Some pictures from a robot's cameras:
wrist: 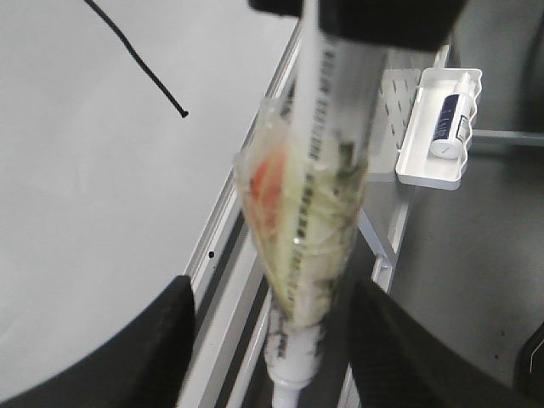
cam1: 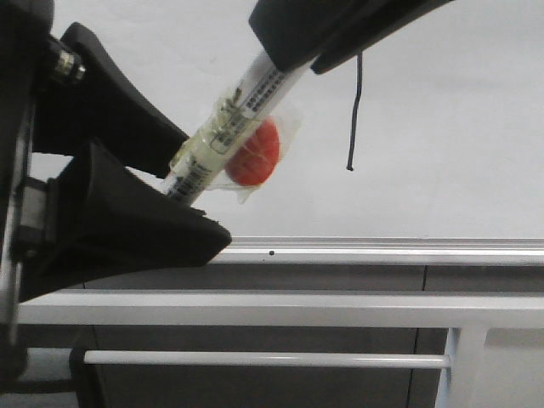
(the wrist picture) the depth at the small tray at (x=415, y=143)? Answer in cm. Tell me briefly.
I'd estimate 61.9 cm.
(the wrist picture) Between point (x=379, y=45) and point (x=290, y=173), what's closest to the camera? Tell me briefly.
Point (x=379, y=45) is nearer.
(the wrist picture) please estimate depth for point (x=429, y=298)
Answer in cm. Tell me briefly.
95.2 cm or so.
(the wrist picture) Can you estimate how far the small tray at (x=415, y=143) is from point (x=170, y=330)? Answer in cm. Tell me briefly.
About 58.6 cm apart.
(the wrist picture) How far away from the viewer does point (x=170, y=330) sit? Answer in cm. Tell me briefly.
About 9.0 cm.
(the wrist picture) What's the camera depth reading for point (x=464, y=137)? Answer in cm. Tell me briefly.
Depth: 58.0 cm.
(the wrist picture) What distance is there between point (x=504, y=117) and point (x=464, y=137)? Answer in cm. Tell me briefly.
60.7 cm or so.
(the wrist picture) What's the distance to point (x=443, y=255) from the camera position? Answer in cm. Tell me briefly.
98.8 cm from the camera.
